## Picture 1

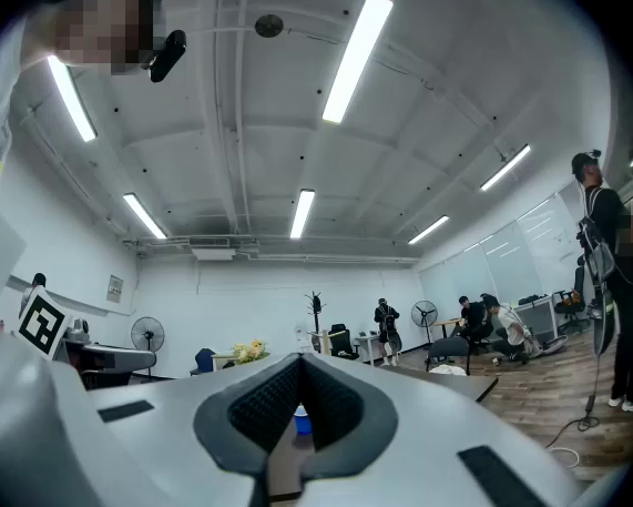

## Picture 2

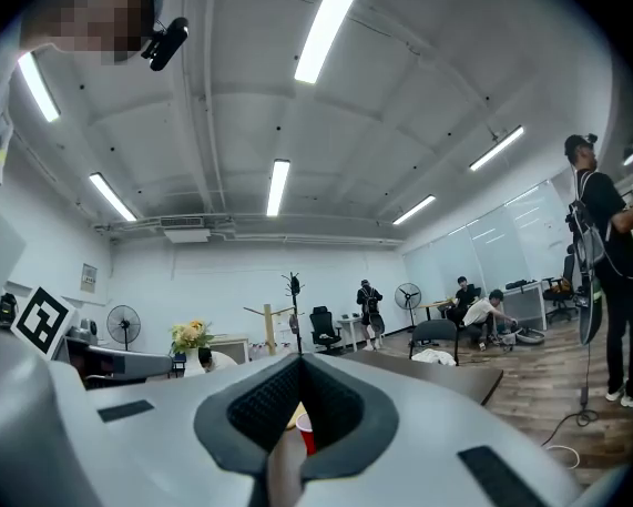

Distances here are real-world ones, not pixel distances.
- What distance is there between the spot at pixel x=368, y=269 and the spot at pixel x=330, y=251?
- About 1.21m.
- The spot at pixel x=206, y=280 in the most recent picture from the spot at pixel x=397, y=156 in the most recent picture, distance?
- About 4.77m.
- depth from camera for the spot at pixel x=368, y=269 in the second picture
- About 4.65m.
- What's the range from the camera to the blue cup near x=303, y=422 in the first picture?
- About 0.42m.
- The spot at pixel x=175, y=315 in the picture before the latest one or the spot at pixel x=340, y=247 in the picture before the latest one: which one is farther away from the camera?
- The spot at pixel x=340, y=247 in the picture before the latest one.
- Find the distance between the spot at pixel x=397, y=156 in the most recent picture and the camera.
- About 3.12m.
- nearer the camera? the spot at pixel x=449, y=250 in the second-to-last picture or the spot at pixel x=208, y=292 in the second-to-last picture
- The spot at pixel x=208, y=292 in the second-to-last picture.
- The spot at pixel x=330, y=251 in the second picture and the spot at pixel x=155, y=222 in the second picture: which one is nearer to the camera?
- The spot at pixel x=155, y=222 in the second picture.
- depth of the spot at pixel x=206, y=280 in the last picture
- About 3.12m.
